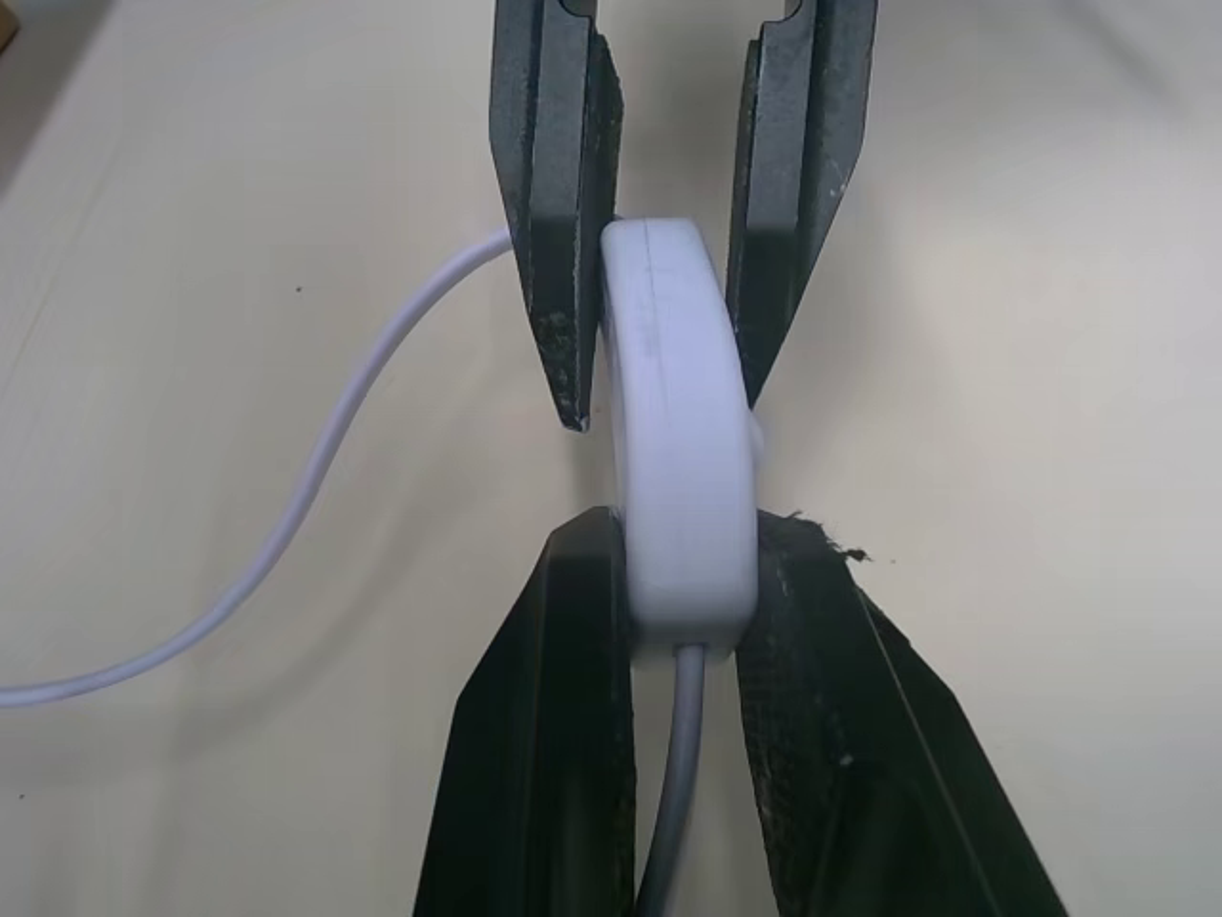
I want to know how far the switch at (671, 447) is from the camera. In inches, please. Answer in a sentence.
The switch at (671, 447) has a depth from the camera of 3.0 in.
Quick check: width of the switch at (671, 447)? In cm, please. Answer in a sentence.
The width across the switch at (671, 447) works out to 1.4 cm.
